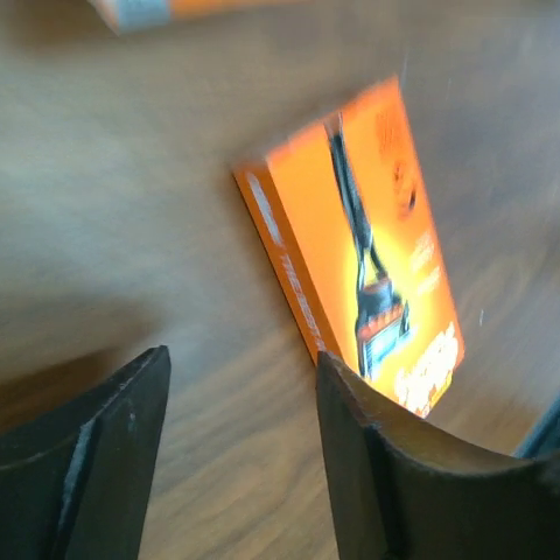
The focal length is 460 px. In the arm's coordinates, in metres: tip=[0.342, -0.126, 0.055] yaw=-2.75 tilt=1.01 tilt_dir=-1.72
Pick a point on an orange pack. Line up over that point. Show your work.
Orange pack: pixel (335, 197)
Where the gripper would land: (174, 342)
Gap right in the picture ≈ 0.069 m
Gap up in the picture ≈ 0.061 m
Picture right, in the arm's axes = (cos(yaw), sin(yaw)) = (cos(-2.75), sin(-2.75)) = (-0.924, -0.382)
Picture up, in the arm's axes = (-sin(yaw), cos(yaw)) = (0.382, -0.924)
Move = gap right × picture right + gap up × picture up = 0.069 × (-0.924, -0.382) + 0.061 × (0.382, -0.924) = (-0.040, -0.083) m
New position = tip + move = (0.342, -0.126) + (-0.040, -0.083) = (0.302, -0.209) m
Distance to move = √((-0.040)² + (-0.083)²) = 0.092 m
Lined up already (within 0.02 m)? 0.092 ≥ 0.02, so no
